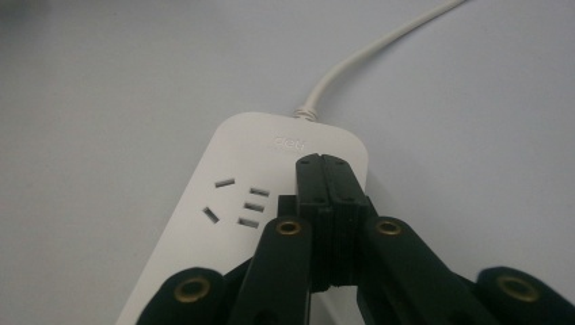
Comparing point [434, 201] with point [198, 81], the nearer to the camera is point [434, 201].
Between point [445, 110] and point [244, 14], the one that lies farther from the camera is point [244, 14].
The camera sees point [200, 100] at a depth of 7.6 inches.
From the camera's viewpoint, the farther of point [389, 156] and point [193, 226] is point [389, 156].
